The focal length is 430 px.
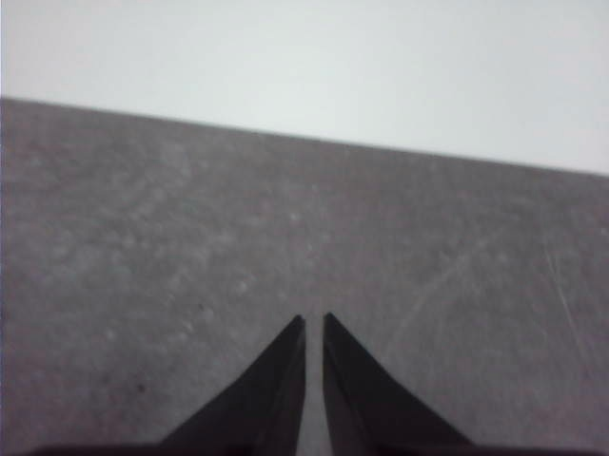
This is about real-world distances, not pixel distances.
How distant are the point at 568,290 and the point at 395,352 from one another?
0.218m

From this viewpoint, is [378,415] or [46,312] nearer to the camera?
[378,415]

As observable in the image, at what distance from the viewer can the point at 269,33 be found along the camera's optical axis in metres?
0.641

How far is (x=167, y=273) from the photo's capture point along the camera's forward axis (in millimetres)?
374

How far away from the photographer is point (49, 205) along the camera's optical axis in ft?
1.453

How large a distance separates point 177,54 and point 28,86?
0.861 feet

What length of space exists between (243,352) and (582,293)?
1.109ft

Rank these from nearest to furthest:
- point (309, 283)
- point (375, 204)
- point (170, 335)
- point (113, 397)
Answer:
point (113, 397), point (170, 335), point (309, 283), point (375, 204)

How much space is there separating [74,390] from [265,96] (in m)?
0.529

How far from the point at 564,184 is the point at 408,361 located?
50.6 centimetres

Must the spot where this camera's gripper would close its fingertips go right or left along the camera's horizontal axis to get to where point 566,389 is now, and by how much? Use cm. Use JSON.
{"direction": "right", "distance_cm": 18.6}

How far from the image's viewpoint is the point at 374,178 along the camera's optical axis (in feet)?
2.001

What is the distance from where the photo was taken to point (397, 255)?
443 millimetres

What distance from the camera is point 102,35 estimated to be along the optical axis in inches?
25.87

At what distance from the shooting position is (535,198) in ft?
2.013

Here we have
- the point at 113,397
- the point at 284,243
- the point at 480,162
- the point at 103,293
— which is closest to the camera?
the point at 113,397

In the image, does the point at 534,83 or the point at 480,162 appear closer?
the point at 534,83

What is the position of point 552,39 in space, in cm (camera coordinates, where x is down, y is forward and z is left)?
(-27.1, 62.1, -34.7)

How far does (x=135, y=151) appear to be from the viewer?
58.6 centimetres

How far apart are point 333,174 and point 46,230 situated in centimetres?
35.1

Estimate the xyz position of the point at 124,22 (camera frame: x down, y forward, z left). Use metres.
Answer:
(-0.307, 0.646, 0.281)

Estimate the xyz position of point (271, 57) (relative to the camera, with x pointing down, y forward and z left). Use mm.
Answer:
(-259, 657, 62)

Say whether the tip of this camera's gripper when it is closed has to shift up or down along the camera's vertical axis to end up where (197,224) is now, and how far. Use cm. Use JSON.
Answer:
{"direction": "up", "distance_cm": 3.2}

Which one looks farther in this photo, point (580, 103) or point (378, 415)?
point (580, 103)

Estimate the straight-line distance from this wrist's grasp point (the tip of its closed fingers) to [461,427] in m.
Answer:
0.207

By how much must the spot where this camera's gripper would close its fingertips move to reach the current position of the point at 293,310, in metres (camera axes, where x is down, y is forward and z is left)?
(0.039, 0.229, 0.016)

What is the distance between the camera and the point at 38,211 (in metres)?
0.431
